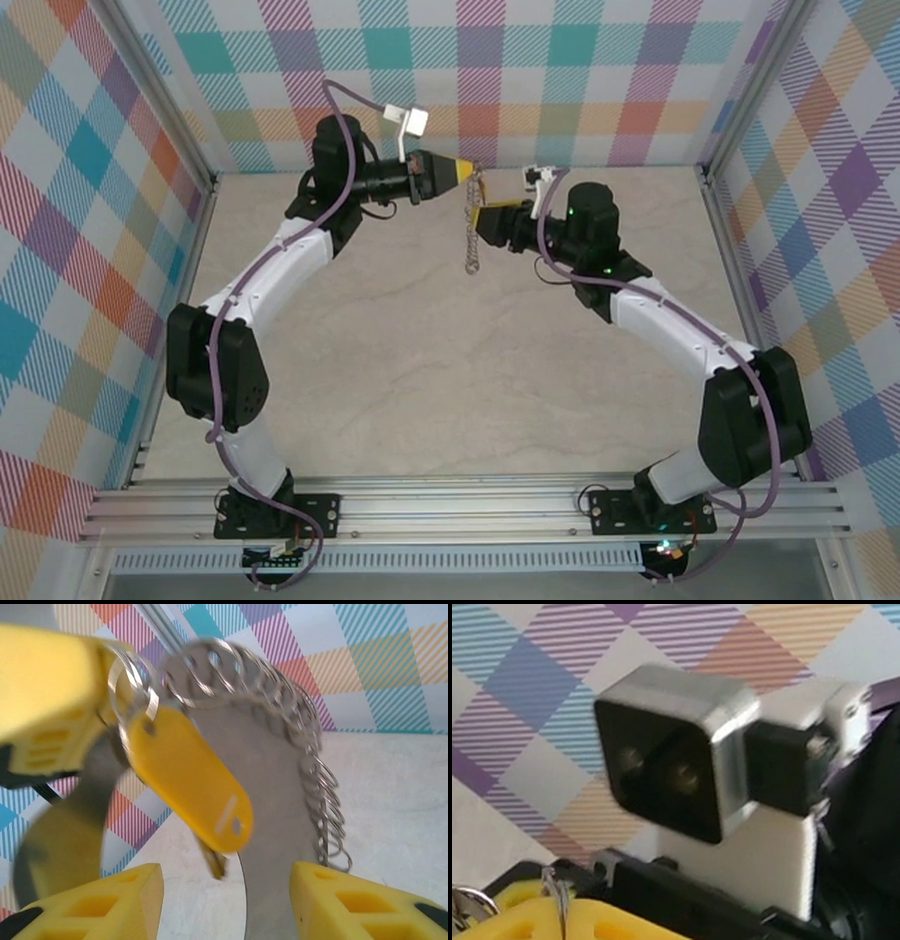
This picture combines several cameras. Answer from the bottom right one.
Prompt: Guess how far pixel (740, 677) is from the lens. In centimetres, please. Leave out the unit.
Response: 70.6

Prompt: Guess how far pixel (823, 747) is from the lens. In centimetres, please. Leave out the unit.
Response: 17.2

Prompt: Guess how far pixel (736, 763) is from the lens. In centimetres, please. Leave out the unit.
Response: 16.9

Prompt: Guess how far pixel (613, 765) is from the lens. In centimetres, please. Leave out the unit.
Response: 18.6

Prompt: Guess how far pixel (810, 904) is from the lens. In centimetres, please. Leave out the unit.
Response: 22.6

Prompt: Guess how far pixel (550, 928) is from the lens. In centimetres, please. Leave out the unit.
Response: 8.2

